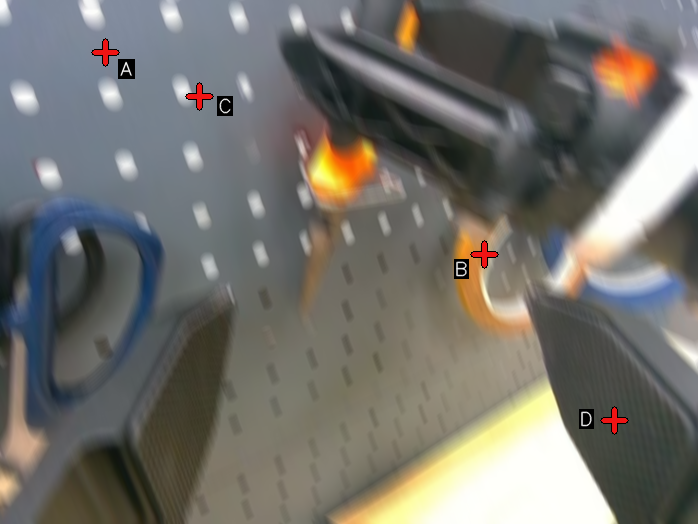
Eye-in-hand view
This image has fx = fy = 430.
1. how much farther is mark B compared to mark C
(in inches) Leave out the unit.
4.0
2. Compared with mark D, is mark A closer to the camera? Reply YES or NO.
NO
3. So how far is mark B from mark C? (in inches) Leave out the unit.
7.0
